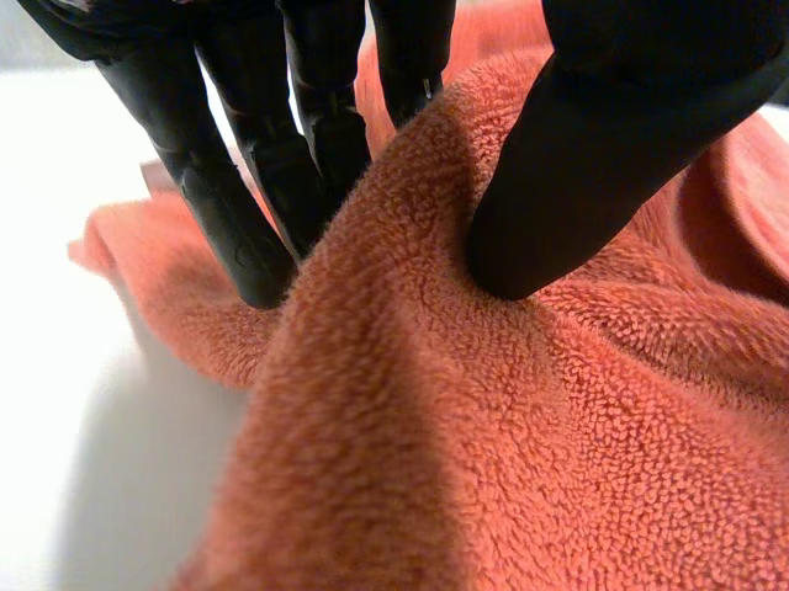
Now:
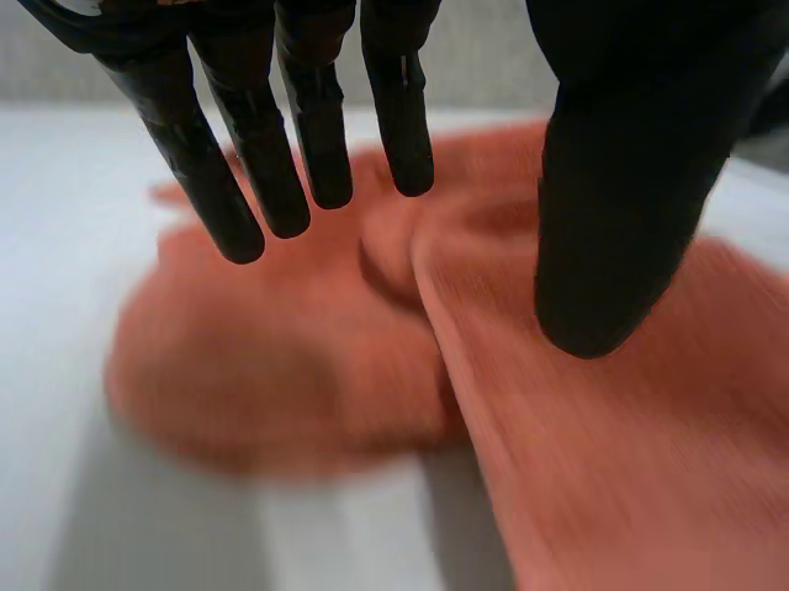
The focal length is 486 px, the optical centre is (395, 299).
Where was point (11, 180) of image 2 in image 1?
out of view
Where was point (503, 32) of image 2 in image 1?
out of view
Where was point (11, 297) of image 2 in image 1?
out of view
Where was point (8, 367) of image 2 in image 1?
out of view
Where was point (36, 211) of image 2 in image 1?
out of view
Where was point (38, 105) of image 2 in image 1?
out of view
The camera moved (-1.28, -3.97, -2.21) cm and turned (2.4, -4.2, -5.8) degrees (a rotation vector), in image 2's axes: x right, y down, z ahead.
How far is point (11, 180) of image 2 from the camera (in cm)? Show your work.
Match in image 1: out of view, so can't triangulate
Depth ~ 40.3 cm
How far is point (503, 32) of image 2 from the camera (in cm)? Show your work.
Match in image 1: out of view, so can't triangulate
Depth ~ 79.7 cm
